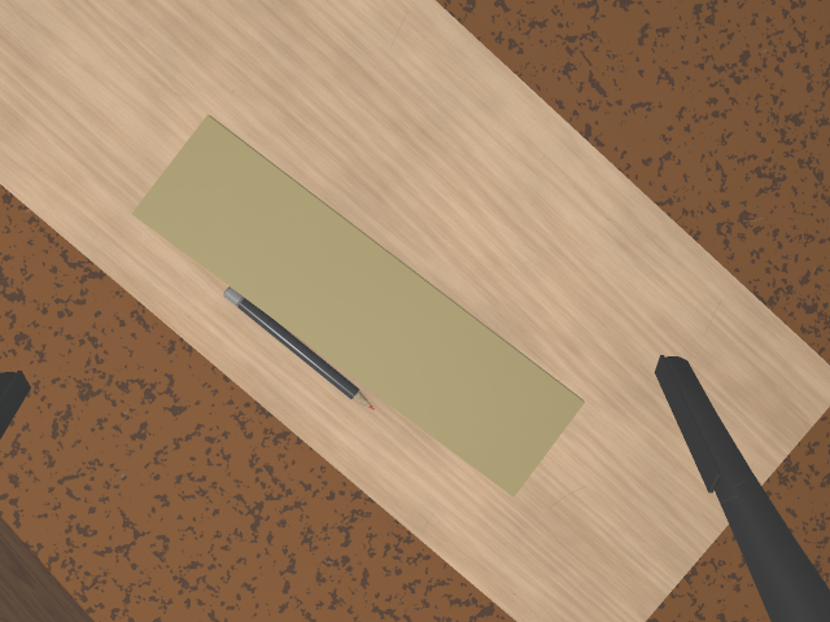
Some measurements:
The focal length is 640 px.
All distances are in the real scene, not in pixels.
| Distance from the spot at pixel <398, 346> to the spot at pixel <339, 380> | 0.136 m |
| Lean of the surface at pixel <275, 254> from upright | 90 degrees |
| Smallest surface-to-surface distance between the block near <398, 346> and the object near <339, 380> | 0.016 m |
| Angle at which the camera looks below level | 86 degrees |
